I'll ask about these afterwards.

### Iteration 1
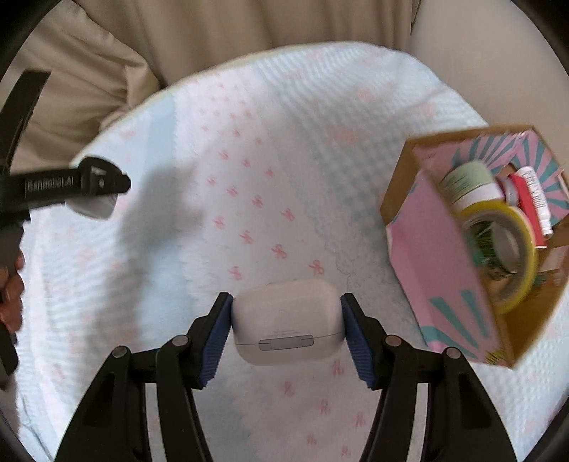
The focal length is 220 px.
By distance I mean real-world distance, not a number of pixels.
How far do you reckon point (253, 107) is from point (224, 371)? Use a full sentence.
Between point (253, 107) and point (224, 371), the distance is 360mm.

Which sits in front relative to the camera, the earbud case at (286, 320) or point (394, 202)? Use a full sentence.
Comparing the earbud case at (286, 320) with point (394, 202), the nearer to the camera is the earbud case at (286, 320).

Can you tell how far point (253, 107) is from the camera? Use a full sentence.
Seen from the camera, point (253, 107) lies at a depth of 297mm.


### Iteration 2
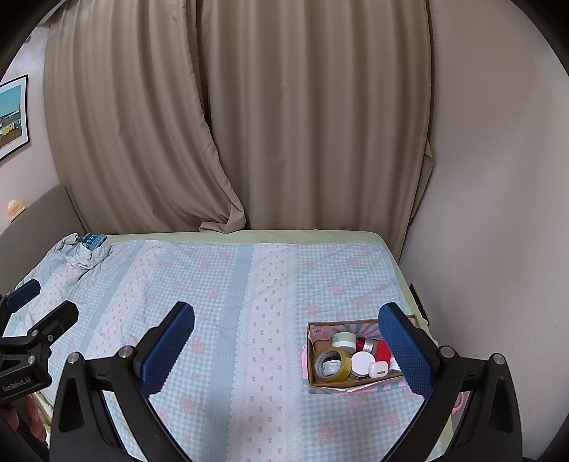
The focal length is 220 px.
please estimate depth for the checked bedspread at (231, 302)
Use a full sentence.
The photo places the checked bedspread at (231, 302) at a depth of 702mm.

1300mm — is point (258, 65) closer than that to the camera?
Yes.

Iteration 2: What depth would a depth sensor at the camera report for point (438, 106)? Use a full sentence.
Point (438, 106) lies at roughly 687mm from the camera.

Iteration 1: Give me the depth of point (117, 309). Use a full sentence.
Point (117, 309) appears at a camera distance of 200mm.

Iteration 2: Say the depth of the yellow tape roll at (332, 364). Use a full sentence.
In camera coordinates, the yellow tape roll at (332, 364) has a depth of 469mm.

